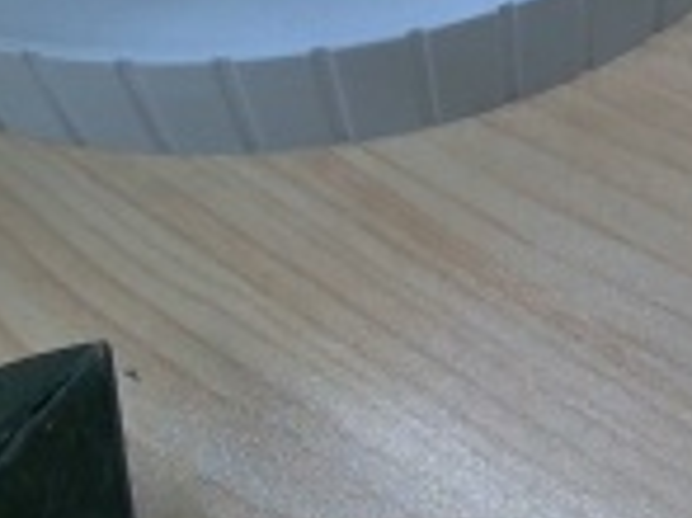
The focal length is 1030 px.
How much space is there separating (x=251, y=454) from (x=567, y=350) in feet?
0.108

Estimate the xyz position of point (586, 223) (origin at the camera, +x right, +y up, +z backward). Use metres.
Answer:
(0.026, 0.004, -0.109)

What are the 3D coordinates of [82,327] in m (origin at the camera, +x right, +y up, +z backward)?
(-0.027, -0.007, -0.113)

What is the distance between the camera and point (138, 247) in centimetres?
11.7

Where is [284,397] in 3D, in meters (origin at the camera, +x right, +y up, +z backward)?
(-0.006, -0.014, -0.105)

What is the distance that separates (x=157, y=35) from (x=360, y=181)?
2.6 cm

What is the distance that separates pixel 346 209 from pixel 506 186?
18 mm

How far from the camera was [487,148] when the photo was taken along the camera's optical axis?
116 mm

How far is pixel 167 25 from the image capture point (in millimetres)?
117

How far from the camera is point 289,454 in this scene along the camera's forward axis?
102 millimetres

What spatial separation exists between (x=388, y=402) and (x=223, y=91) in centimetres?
3.8

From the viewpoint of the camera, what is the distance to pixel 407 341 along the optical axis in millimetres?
106

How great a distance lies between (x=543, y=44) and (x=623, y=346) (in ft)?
0.116

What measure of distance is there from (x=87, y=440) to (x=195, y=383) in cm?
2.8

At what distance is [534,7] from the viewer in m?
0.109

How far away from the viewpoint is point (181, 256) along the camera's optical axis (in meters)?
0.116

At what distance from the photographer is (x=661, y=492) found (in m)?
0.093

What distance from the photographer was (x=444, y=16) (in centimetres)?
10.8

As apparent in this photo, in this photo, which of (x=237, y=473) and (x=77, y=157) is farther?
(x=77, y=157)
